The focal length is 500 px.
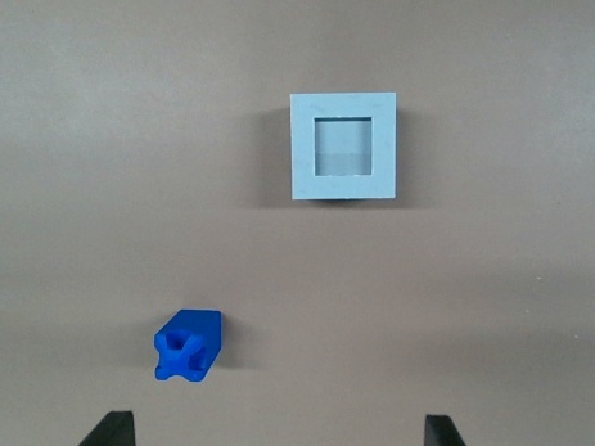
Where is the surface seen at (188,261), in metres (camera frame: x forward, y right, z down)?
(0.531, -0.116, 0.042)

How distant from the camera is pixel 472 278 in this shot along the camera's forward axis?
51.6 cm

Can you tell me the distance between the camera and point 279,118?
509 millimetres

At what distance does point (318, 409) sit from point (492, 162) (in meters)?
0.326

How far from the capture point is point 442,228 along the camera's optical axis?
512 millimetres

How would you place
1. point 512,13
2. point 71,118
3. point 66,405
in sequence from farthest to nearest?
point 66,405
point 71,118
point 512,13

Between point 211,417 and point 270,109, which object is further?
point 211,417

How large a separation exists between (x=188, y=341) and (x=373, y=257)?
0.671 ft

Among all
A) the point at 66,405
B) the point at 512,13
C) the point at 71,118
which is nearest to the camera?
the point at 512,13

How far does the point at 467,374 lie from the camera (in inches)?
20.80

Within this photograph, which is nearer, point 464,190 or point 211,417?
point 464,190

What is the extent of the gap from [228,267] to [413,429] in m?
0.274

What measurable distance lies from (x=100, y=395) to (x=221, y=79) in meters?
0.371

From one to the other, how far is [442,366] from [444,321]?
0.051 m

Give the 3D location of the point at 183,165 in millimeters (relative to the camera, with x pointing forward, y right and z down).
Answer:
(520, -117, -59)

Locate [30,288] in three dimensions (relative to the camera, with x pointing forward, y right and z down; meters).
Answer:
(0.545, -0.290, 0.072)

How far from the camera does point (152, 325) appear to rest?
1.779ft

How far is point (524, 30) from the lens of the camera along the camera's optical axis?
485 mm

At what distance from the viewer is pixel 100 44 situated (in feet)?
1.676

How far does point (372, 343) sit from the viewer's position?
531 mm

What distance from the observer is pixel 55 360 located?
0.553m

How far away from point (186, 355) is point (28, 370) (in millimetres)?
228
